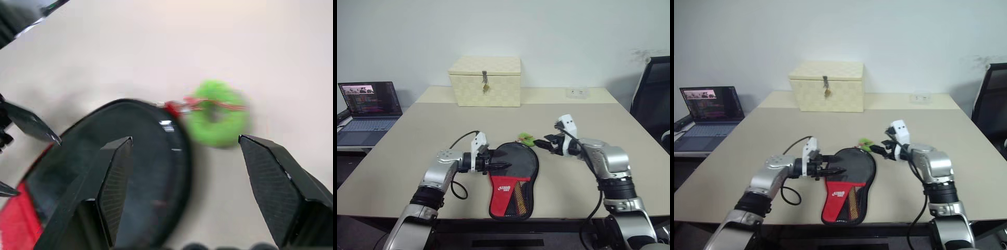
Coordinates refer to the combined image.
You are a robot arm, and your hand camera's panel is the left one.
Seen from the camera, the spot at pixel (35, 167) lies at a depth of 9.8 in.
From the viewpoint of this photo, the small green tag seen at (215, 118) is 7.6 in away.
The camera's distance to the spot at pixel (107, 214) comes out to 2.6 in.
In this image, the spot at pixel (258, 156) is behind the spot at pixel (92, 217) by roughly 0.9 in.
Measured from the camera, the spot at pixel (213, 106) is 8.0 in away.
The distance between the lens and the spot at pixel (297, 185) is 2.5 in.
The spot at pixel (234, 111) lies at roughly 7.5 in from the camera.
